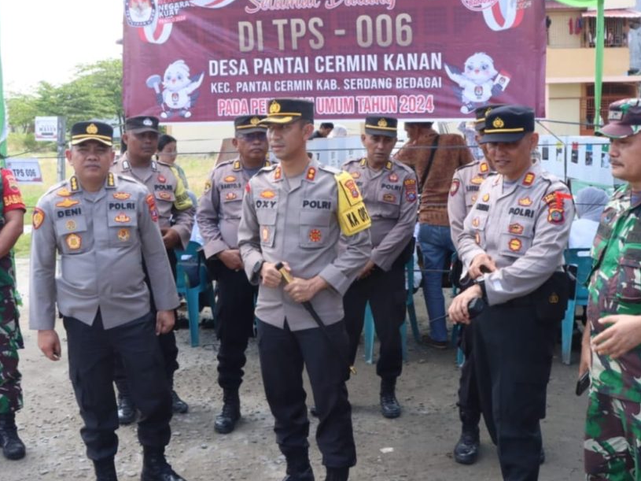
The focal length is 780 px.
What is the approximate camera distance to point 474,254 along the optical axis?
337 cm

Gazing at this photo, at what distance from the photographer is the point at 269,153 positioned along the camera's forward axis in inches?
224

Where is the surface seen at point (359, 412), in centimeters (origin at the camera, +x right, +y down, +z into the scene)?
(24, 108, 487)

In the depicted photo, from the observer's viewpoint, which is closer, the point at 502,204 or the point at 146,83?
the point at 502,204

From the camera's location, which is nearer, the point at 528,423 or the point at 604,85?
the point at 528,423

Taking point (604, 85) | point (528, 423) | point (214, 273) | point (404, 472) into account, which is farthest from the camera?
point (604, 85)

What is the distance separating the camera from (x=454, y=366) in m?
5.73

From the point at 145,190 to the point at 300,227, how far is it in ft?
2.78

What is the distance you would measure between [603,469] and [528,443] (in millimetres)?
493

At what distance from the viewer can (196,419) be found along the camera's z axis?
4.86m

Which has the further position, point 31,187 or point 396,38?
point 31,187

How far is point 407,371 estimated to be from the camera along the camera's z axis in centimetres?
565

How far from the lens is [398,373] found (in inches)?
191

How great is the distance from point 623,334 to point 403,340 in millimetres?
3423

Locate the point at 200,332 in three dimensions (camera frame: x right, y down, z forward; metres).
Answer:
(-1.06, 0.81, 6.89)

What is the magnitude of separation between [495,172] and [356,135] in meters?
5.55

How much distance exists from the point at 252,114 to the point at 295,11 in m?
0.84

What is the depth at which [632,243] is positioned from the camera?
2.56 m

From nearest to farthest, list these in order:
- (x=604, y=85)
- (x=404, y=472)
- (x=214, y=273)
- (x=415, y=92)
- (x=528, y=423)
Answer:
(x=528, y=423), (x=404, y=472), (x=214, y=273), (x=415, y=92), (x=604, y=85)

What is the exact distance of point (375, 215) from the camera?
493 centimetres

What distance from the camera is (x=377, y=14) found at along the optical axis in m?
5.80

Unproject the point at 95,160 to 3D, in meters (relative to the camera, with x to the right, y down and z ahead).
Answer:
(-1.05, -0.38, 3.66)

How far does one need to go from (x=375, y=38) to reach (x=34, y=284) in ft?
10.7
